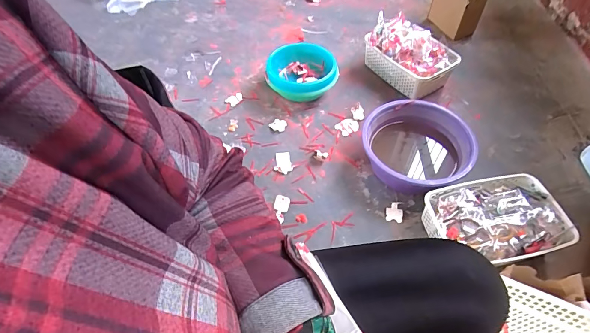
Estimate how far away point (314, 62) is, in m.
1.095
